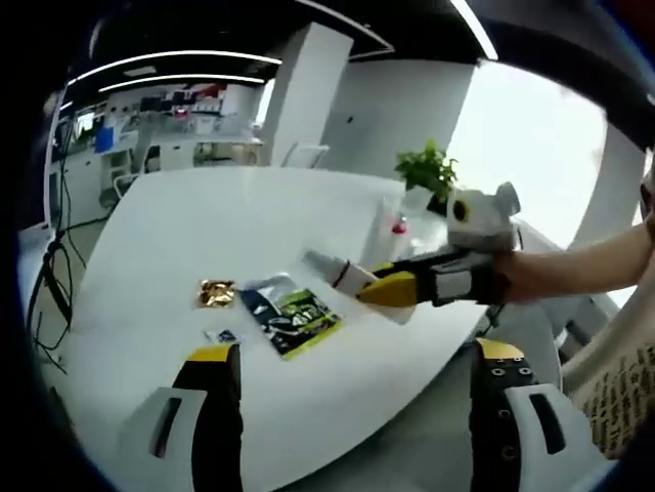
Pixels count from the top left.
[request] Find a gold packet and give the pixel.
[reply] (216, 293)
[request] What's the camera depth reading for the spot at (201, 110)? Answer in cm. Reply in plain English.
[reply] From the viewpoint of this photo, the spot at (201, 110) is 318.1 cm away.
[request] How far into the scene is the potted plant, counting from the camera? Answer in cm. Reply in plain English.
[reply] The camera sees the potted plant at a depth of 101.9 cm.
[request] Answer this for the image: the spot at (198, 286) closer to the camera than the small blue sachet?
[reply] Nope.
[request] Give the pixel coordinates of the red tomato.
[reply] I can't tell, because I don't see any red tomato.
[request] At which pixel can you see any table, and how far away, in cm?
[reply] (204, 226), 45.3 cm
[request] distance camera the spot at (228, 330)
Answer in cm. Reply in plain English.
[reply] Looking through the camera, the spot at (228, 330) is about 26.1 cm away.
